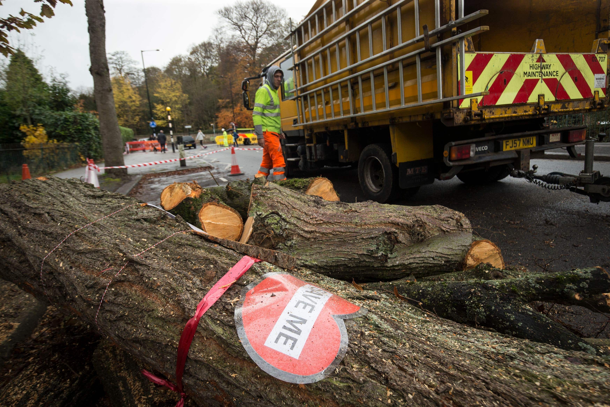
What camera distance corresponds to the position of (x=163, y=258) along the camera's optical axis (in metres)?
1.92

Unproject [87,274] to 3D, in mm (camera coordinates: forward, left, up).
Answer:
(1876, 1192, -389)

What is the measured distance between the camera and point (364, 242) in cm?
240

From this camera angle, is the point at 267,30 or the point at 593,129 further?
the point at 267,30

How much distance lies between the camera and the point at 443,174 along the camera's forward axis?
4.67 meters

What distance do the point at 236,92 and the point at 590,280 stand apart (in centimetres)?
4516

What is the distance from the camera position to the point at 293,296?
5.20 ft

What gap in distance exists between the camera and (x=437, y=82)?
12.2 feet

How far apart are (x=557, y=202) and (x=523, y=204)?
458 mm

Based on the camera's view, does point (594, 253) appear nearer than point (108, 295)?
No

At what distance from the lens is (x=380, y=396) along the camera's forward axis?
3.78 ft

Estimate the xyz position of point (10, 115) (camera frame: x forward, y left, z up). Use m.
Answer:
(12.44, 10.67, 3.21)

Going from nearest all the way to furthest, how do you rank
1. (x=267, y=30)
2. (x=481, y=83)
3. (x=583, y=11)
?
(x=481, y=83), (x=583, y=11), (x=267, y=30)

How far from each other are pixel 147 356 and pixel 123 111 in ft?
175

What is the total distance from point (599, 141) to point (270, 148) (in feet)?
16.6

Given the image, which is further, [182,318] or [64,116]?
[64,116]

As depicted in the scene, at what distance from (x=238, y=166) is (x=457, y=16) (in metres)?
8.30

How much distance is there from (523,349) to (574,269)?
66 cm

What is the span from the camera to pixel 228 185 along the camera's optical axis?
4.07 meters

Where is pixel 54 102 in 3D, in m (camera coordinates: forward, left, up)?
(16.39, 11.99, 4.83)

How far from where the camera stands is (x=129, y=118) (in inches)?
1884

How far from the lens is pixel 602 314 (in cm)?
229

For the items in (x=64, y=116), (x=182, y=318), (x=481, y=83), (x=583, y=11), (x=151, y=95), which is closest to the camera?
(x=182, y=318)
